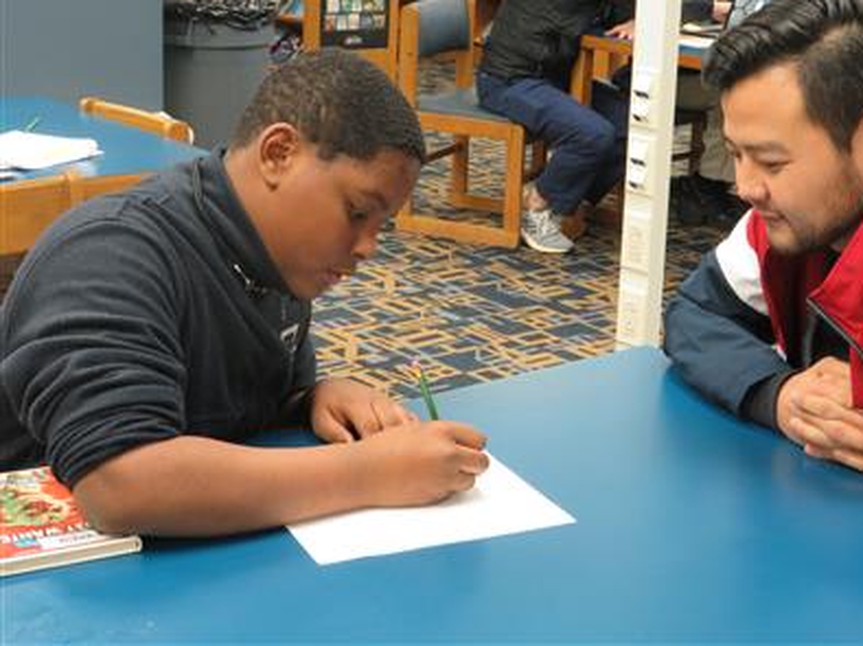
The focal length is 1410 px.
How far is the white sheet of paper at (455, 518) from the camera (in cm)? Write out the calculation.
Edge pixels: (290, 533), (537, 490)
Actual span ≈ 24.5 cm
Apparent span = √((537 − 290)² + (533 − 490)²) = 251 px
Distance = focal length × actual span ÷ apparent span = 1410 × 24.5 ÷ 251 = 137.6 cm
